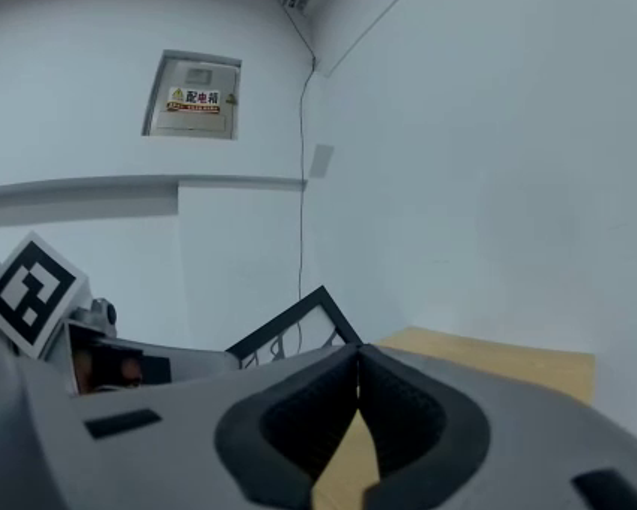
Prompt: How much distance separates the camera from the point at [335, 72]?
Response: 1.048 m

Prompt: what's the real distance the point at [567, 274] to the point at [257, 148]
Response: 1.313 m

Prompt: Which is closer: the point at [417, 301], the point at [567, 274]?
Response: the point at [567, 274]

